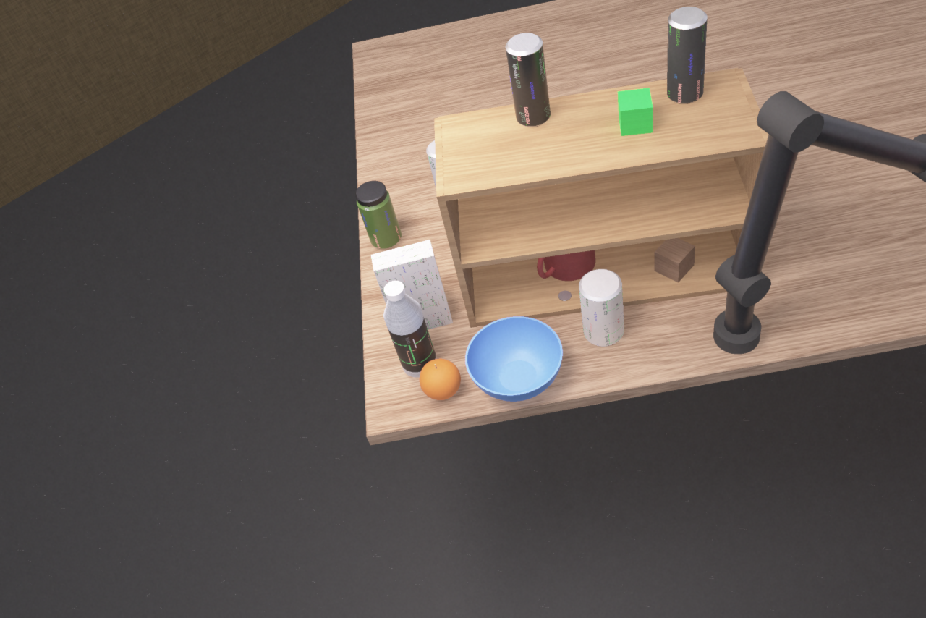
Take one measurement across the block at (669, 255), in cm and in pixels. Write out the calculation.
True span ≈ 6.8 cm
Endpoints: (656, 249), (692, 267)
Apparent span = √((692 - 656)² + (267 - 249)²) = 40 px
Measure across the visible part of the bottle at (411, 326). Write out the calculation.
True span ≈ 5.8 cm
Endpoints: (390, 335), (425, 322)
Apparent span = √((425 - 390)² + (335 - 322)²) = 37 px
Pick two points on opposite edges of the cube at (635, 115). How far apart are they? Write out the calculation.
True span ≈ 6.3 cm
Endpoints: (633, 90), (638, 134)
Apparent span = √((638 - 633)² + (134 - 90)²) = 44 px
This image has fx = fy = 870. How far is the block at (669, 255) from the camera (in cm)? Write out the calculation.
Depth = focal length · true span / apparent span = 870 · 6.8 / 40 = 147.9 cm
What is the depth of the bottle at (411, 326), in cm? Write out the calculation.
Depth = focal length · true span / apparent span = 870 · 5.8 / 37 = 136.4 cm
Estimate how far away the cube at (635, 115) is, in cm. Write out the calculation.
Depth = focal length · true span / apparent span = 870 · 6.3 / 44 = 124.6 cm
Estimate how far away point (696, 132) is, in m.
1.25
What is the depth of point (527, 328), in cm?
141.4
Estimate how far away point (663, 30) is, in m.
1.94
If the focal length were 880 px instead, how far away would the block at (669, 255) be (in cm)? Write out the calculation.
Depth = focal length · true span / apparent span = 880 · 6.8 / 40 = 149.6 cm
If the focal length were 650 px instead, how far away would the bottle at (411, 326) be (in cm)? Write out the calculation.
Depth = focal length · true span / apparent span = 650 · 5.8 / 37 = 101.9 cm
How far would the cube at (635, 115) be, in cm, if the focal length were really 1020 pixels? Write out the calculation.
Depth = focal length · true span / apparent span = 1020 · 6.3 / 44 = 146.0 cm
